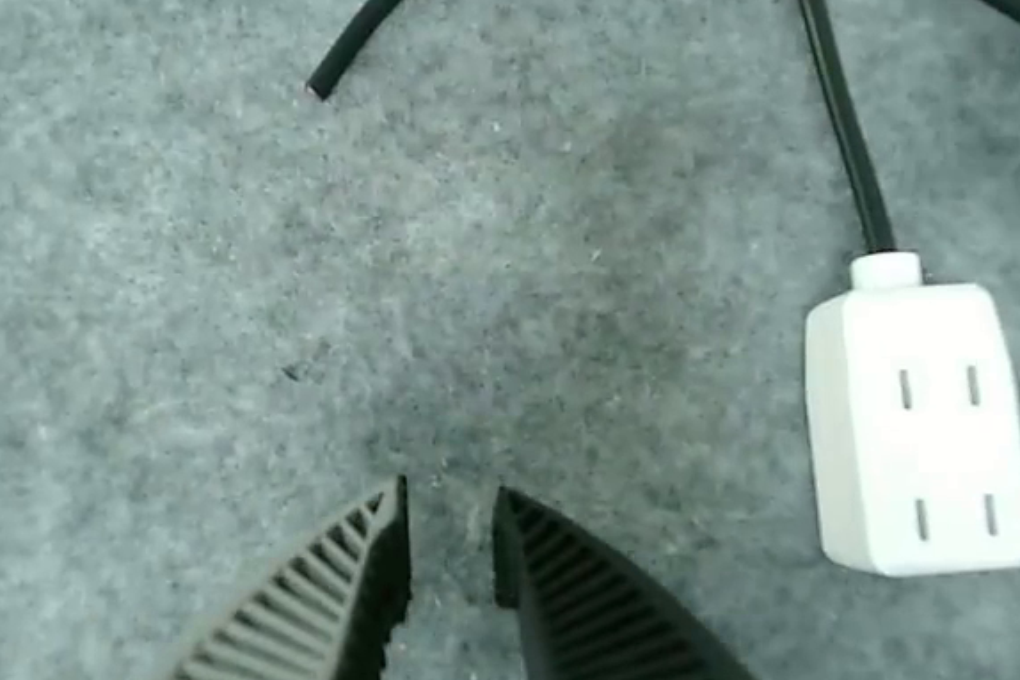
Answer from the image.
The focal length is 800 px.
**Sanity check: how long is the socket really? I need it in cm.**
5.1 cm

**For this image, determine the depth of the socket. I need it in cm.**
12.4 cm

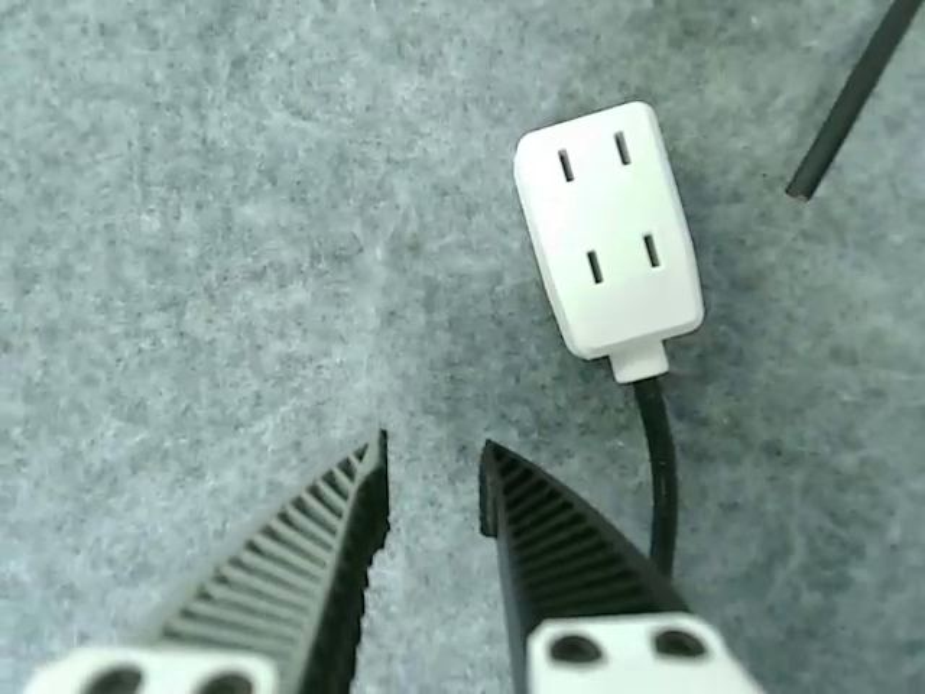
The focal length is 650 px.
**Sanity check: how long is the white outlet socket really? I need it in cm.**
4.4 cm

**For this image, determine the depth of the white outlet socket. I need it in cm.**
12.3 cm

